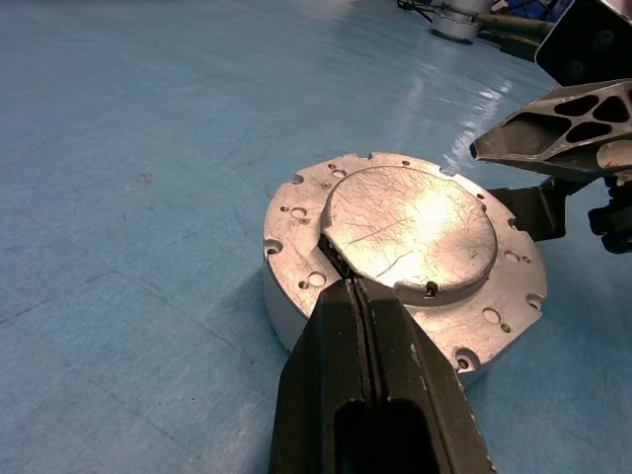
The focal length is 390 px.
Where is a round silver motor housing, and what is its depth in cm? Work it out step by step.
Pixel: (400, 221)
Endpoints: (264, 238), (545, 286)
Span in the image = sqrt((545 - 264)^2 + (286 - 238)^2) = 285 px
Physical span ≈ 9.0 cm
Distance from the camera = focal length * physical span / span in the image = 390 * 9.0 / 285 = 12.3 cm
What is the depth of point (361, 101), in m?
0.333
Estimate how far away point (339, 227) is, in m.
0.117
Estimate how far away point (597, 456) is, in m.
0.122
